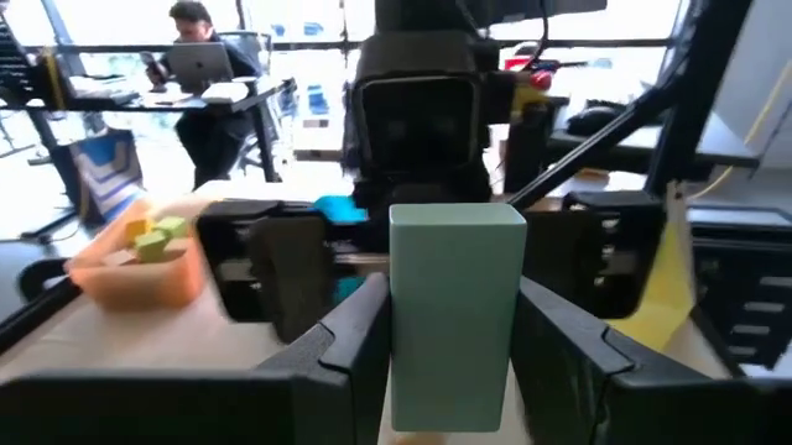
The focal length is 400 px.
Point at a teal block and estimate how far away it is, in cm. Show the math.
Position in the image: (458, 241)
Opposite edges: (392, 317), (512, 317)
Size in the image = 512 - 392 = 120 px
Real size ≈ 2.8 cm
Distance from the camera = focal length × real size / size in the image = 400 × 2.8 / 120 = 9.3 cm
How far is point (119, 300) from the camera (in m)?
0.457
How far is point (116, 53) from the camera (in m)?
2.879
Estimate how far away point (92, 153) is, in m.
2.487
